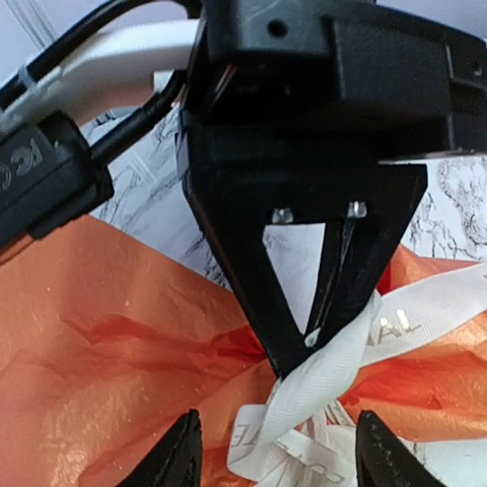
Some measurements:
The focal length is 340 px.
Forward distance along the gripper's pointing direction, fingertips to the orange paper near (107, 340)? The forward offset of the orange paper near (107, 340) from the gripper's fingertips along the gripper's pointing direction is 3.4 inches.
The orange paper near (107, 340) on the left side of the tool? Yes
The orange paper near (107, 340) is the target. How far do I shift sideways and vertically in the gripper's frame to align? The alignment correction needed for the orange paper near (107, 340) in the gripper frame is 4.1 inches left and 1.7 inches down.
